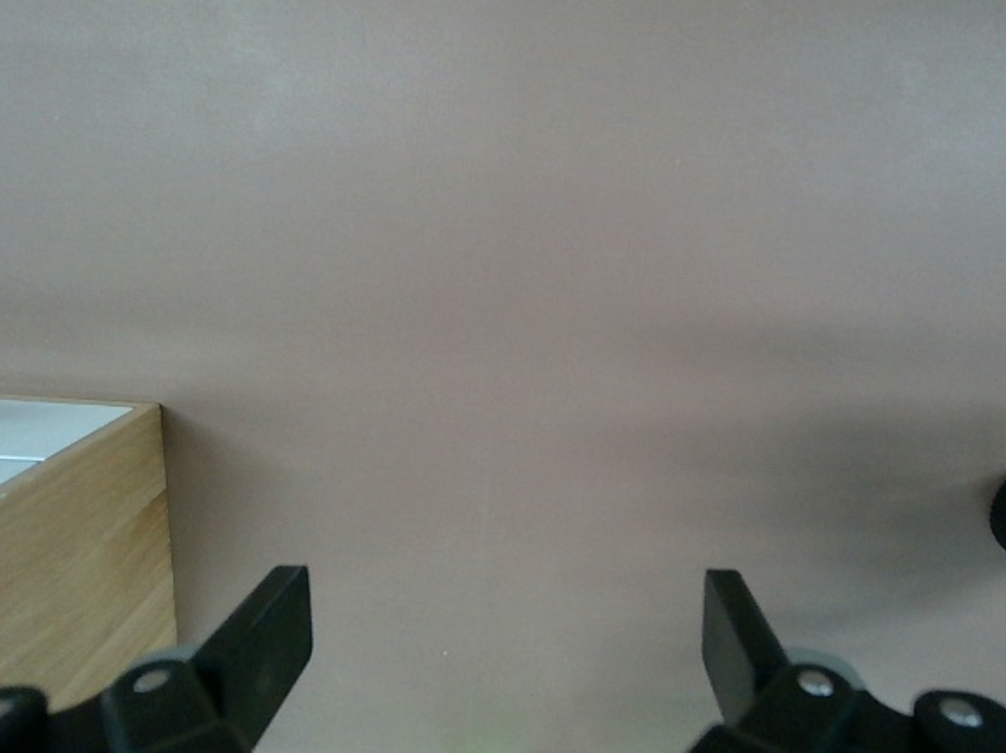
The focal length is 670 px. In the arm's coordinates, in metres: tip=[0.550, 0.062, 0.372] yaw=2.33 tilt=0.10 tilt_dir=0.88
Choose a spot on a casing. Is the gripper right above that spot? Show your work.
Casing: at (82, 539)
Spot straight below the gripper: (533, 317)
Error right in the picture ≈ -0.306 m
Error up in the picture ≈ -0.128 m
Picture right, in the arm's axes = (cos(yaw), sin(yaw)) = (cos(2.33), sin(2.33)) = (-0.688, 0.725)
Picture up, in the arm's axes = (-sin(yaw), cos(yaw)) = (-0.725, -0.688)
Move = error right × picture right + error up × picture up = -0.306 × (-0.688, 0.725) + (-0.128) × (-0.725, -0.688) = (0.303, -0.134) m
Goal = tip + move = (0.550, 0.062) + (0.303, -0.134) = (0.853, -0.072) m
Length of the move = √(0.303² + (-0.134)²) = 0.331 m
Lined up (within 0.02 m)? 0.331 ≥ 0.02, so no
